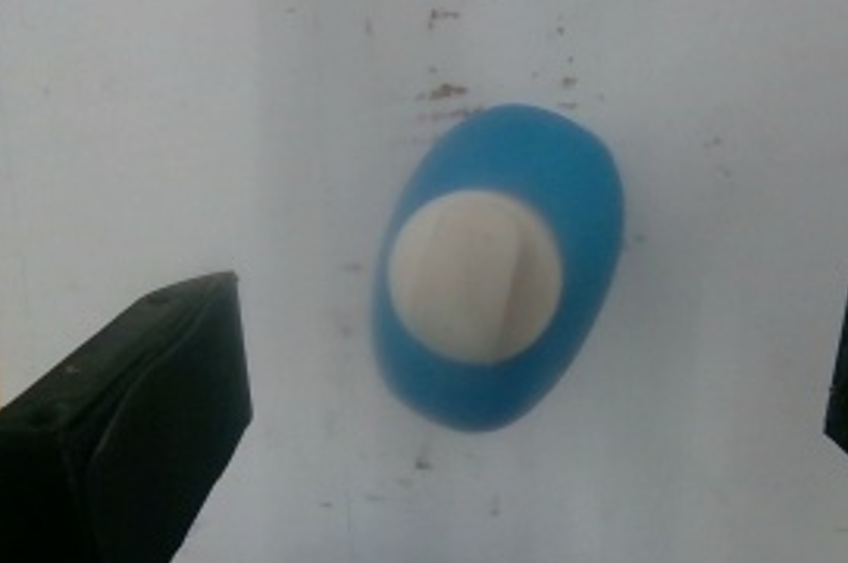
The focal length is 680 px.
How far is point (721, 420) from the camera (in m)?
0.31
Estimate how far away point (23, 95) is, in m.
0.36
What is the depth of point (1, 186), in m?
0.37
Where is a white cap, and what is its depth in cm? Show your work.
Position in the image: (477, 276)
Edges: (475, 189), (475, 364)
Span in the image = 364 - 189 = 175 px
True span ≈ 3.3 cm
Depth = focal length × true span / span in the image = 680 × 3.3 / 175 = 12.8 cm
